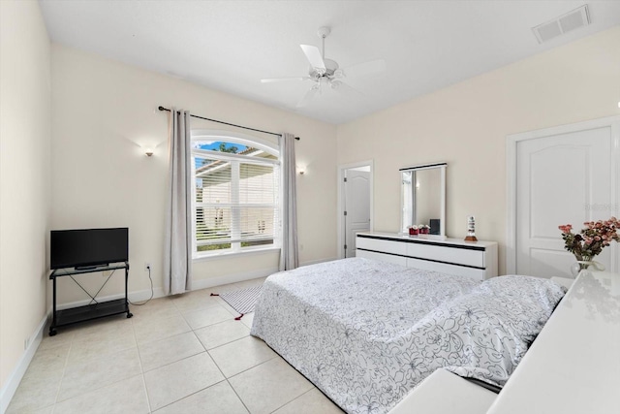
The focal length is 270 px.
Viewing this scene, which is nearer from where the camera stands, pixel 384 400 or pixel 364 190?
pixel 384 400

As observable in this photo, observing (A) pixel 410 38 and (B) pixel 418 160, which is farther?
(B) pixel 418 160

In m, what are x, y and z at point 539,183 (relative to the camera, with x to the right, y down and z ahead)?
(2.77, -0.28, 3.21)

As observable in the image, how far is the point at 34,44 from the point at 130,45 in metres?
0.88

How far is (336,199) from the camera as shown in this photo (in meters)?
5.75

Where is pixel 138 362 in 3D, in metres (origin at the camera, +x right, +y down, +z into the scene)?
(-1.39, 1.25, 2.14)

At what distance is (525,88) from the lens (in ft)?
10.7

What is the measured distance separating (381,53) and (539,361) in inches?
131

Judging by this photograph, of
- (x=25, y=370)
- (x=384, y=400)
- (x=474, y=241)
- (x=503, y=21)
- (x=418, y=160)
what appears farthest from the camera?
(x=418, y=160)

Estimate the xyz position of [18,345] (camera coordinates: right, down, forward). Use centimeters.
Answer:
(-212, 101, 193)

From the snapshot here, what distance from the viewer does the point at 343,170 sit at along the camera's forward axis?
5699 millimetres

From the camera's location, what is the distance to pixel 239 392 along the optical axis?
1806 millimetres

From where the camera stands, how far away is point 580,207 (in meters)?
2.93

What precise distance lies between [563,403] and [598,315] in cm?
65

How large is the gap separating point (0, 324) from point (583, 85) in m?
5.42

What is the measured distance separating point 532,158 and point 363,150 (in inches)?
105

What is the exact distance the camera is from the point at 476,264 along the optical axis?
3.30 meters

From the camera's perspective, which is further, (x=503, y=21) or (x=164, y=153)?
(x=164, y=153)

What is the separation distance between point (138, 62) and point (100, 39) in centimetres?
47

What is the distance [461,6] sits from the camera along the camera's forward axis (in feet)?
7.94

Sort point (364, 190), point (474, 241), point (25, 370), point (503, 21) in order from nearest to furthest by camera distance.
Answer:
point (25, 370)
point (503, 21)
point (474, 241)
point (364, 190)

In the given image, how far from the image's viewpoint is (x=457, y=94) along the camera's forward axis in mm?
3889

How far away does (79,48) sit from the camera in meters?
3.12
